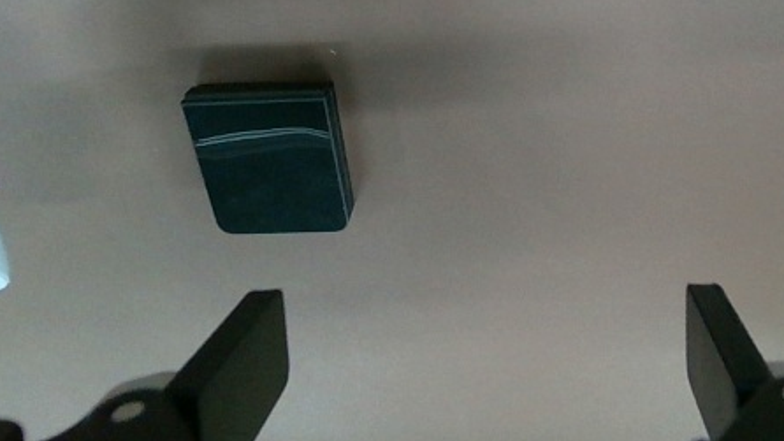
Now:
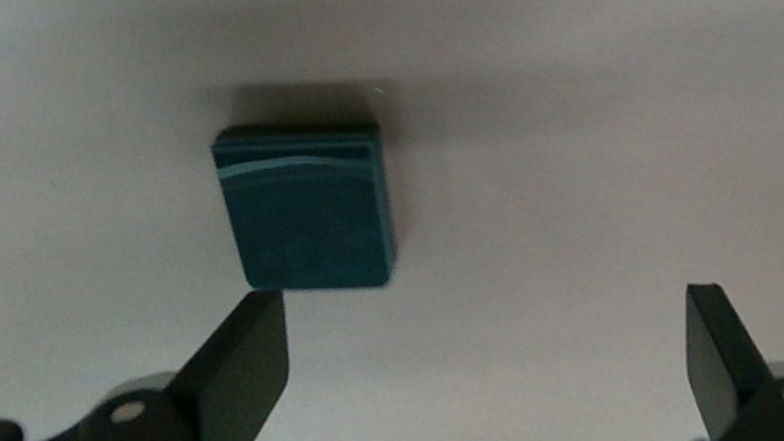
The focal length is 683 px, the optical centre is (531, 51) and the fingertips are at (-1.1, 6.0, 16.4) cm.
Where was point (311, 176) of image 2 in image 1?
[277, 130]
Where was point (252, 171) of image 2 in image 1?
[221, 125]
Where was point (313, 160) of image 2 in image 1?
[276, 114]
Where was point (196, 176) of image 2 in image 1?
[167, 129]
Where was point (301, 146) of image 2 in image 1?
[264, 101]
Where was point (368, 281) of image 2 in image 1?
[328, 226]
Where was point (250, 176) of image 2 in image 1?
[219, 130]
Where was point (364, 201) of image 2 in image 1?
[324, 151]
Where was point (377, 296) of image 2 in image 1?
[336, 238]
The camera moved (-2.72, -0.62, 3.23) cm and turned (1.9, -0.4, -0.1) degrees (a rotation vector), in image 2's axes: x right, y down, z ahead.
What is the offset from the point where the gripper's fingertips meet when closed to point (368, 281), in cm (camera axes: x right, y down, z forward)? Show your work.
Same point in image 1: (328, 226)
Lens distortion: small
With the camera's turn undone = (328, 226) rotated by (-1.9, 0.4, 0.1) degrees = (331, 250)
Parallax in x = 331 − 368 = -37 px
Pixels from centre = 331 − 531 = -200 px
Depth = (focal length × move right − pixels from centre × move ahead) / parallax = (683 × (-2.72) − (-200) × 3.23) / (-37) = (-1857.76 − (-646)) / (-37) = -1211.76 / (-37) = 32.8 cm
Right of the camera = (x − centre x) × depth / focal length = (368 − 531) × 32.8 / 683 = -7.8 cm
Down from the camera = (y − centre y) × depth / focal length = (281 − 51) × 32.8 / 683 = 11.0 cm
Offset = (right, down, depth) − fingertips = (-7.8, 11.0, 32.8) − (-1.1, 6.0, 16.4) = (-6.7, 5.0, 16.4) cm
Would closing now pinch that exact spot? no
